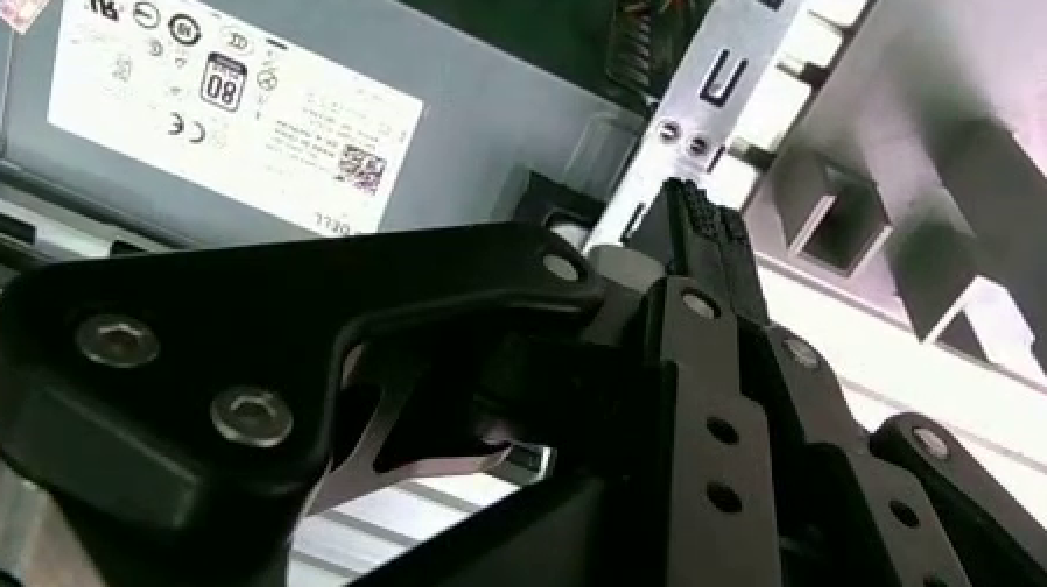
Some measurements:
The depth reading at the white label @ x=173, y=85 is 204 mm.
